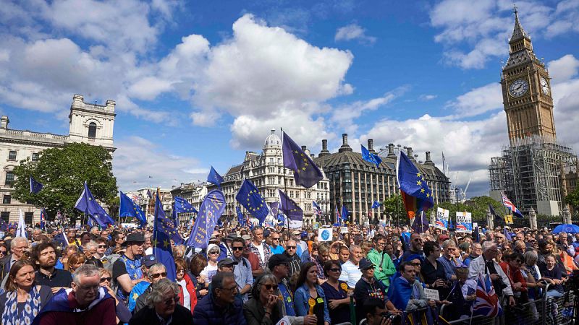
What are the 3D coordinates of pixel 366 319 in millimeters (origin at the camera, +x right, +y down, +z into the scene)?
(1090, 2226, 5297)

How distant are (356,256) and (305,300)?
2.33 meters

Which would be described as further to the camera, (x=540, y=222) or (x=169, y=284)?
(x=540, y=222)

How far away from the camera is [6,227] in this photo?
27.3 metres

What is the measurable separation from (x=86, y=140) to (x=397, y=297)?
7295cm

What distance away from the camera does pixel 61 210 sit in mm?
45750

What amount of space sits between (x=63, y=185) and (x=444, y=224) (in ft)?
139

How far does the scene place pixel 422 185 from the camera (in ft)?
43.9

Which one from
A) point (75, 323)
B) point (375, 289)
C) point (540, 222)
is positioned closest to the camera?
point (75, 323)

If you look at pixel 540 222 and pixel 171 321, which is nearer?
pixel 171 321

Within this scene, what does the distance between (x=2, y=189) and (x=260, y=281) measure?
75013 millimetres

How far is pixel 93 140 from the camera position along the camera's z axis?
224 feet

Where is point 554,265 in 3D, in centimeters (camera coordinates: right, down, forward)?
(639, 249, 903)

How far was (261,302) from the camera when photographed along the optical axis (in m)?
4.57

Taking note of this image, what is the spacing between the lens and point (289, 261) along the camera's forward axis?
6023 millimetres

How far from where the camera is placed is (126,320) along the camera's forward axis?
4.49 metres

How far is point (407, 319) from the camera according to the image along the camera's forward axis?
19.0 ft

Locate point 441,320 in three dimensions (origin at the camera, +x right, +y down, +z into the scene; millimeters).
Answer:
(2510, 2605, 6172)

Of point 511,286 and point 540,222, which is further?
point 540,222

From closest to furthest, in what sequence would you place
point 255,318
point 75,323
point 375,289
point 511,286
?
point 75,323, point 255,318, point 375,289, point 511,286

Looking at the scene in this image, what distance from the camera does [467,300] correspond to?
22.4 feet

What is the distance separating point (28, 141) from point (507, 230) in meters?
72.4

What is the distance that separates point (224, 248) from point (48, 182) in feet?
150
